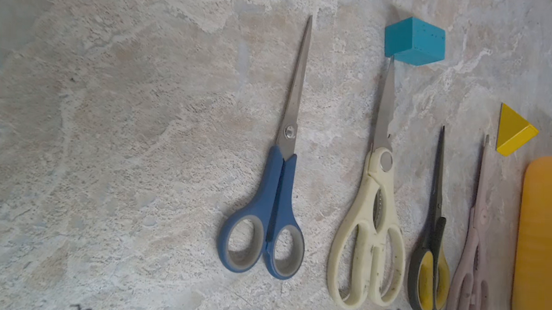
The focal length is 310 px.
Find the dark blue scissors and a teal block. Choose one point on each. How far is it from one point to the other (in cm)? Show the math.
Dark blue scissors: at (268, 212), depth ≈ 19.4 cm
Teal block: at (414, 39), depth ≈ 24.7 cm
Offset in the image plane ≈ 17.2 cm
Depth offset = 24.7 − 19.4 = 5.3 cm
Straight-line distance = √(offset in the image plane² + depth offset²) = √(17.2² + 5.3²) = 18.0 cm
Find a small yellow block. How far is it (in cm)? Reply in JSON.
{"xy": [515, 129], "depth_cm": 36.6}
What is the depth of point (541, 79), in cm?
44.4
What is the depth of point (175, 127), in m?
0.17
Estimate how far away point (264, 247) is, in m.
0.19
